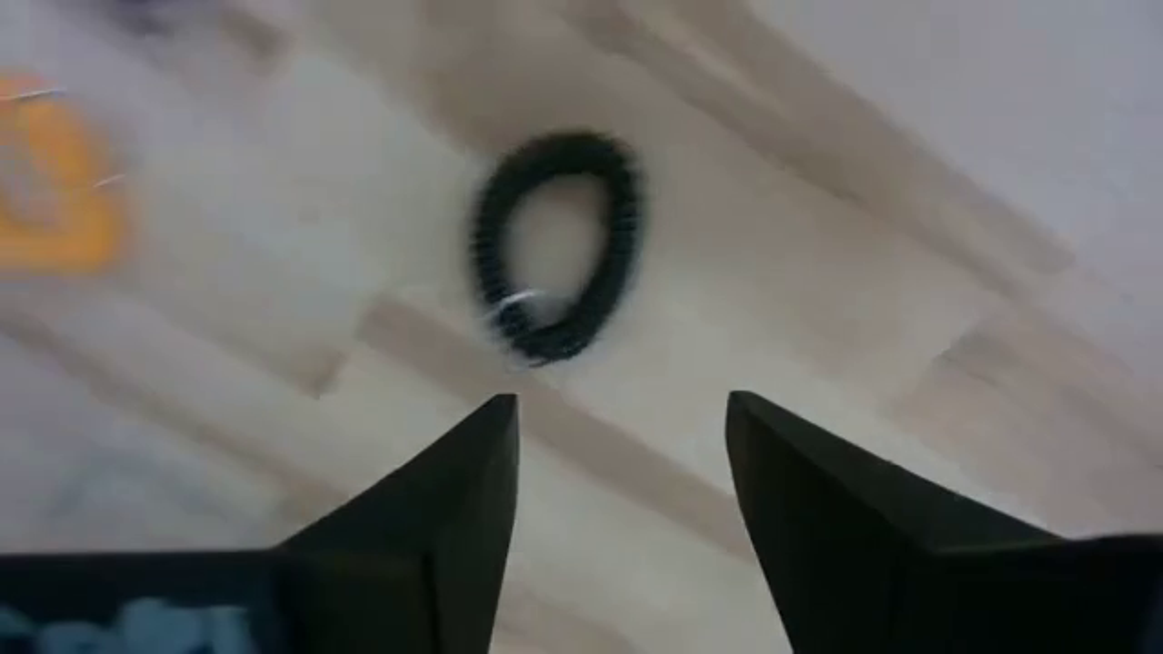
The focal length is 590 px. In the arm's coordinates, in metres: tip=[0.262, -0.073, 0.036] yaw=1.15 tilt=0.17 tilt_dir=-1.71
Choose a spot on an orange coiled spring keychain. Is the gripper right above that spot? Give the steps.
Orange coiled spring keychain: pixel (62, 229)
Spot straight below the gripper: (650, 322)
Offset right in the picture ≈ -0.163 m
Offset up in the picture ≈ 0.020 m
Picture right, in the arm's axes = (cos(yaw), sin(yaw)) = (cos(1.15), sin(1.15)) = (0.408, 0.913)
Picture up, in the arm's axes = (-sin(yaw), cos(yaw)) = (-0.913, 0.408)
Move = offset right · picture right + offset up · picture up = -0.163 · (0.408, 0.913) + 0.020 · (-0.913, 0.408) = (-0.085, -0.141) m
New position = tip + move = (0.262, -0.073) + (-0.085, -0.141) = (0.177, -0.214) m
Distance to move = √((-0.085)² + (-0.141)²) = 0.165 m
Lined up (within 0.02 m)? 0.165 ≥ 0.02, so no
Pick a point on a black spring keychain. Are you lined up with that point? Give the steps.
Black spring keychain: pixel (558, 155)
Spot straight below the gripper: (650, 322)
Offset right in the picture ≈ -0.023 m
Offset up in the picture ≈ 0.042 m
Picture right, in the arm's axes = (cos(yaw), sin(yaw)) = (cos(1.15), sin(1.15)) = (0.408, 0.913)
Picture up, in the arm's axes = (-sin(yaw), cos(yaw)) = (-0.913, 0.408)
Move = offset right · picture right + offset up · picture up = -0.023 · (0.408, 0.913) + 0.042 · (-0.913, 0.408) = (-0.048, -0.004) m
New position = tip + move = (0.262, -0.073) + (-0.048, -0.004) = (0.214, -0.077) m
Distance to move = √((-0.048)² + (-0.004)²) = 0.048 m
Lined up (within 0.02 m)? 0.048 ≥ 0.02, so no
